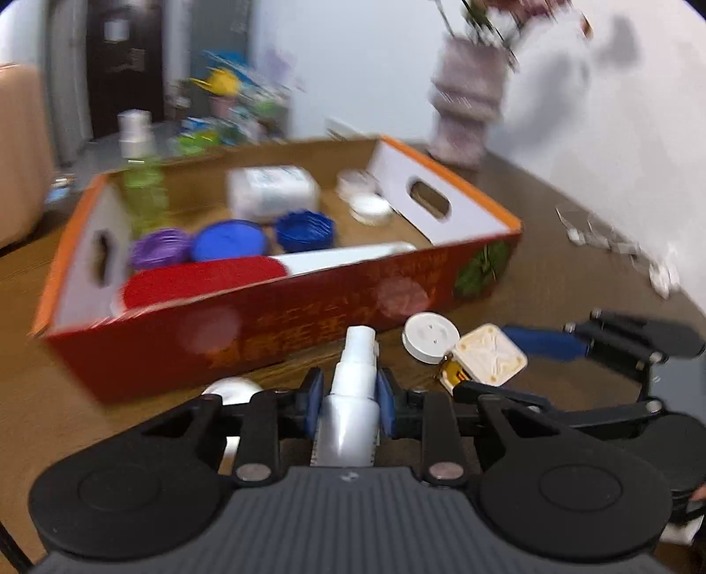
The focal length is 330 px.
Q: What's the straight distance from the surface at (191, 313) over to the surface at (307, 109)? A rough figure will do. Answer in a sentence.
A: distance from the surface at (191, 313) to the surface at (307, 109) is roughly 170 cm
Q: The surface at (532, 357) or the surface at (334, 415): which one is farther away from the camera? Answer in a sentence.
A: Between the surface at (532, 357) and the surface at (334, 415), the object deeper in the scene is the surface at (532, 357).
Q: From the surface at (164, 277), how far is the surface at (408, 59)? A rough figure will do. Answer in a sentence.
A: A straight line from the surface at (164, 277) to the surface at (408, 59) would be 103 cm long.
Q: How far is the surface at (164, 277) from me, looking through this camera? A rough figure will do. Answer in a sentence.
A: Measured from the camera, the surface at (164, 277) is 20 cm away.
